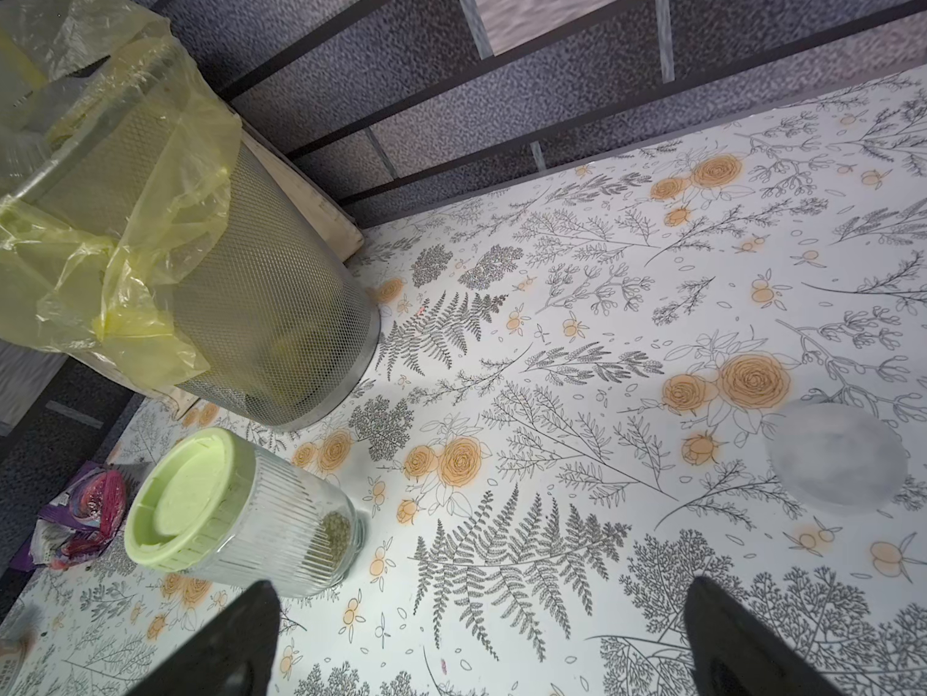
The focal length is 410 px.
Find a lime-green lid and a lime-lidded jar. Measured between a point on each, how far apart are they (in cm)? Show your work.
Lime-green lid: at (195, 492), depth: about 25.1 cm
Lime-lidded jar: at (231, 518), depth: about 23.6 cm
Difference in the image plane: about 3.3 cm
Depth difference = 25.1 - 23.6 = 1.5 cm
Total distance = sqrt(difference in the image plane^2 + depth difference^2) = sqrt(3.3^2 + 1.5^2) = 3.6 cm
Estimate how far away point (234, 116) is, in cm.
30.8
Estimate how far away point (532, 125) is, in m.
0.493
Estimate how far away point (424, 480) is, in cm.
34.7
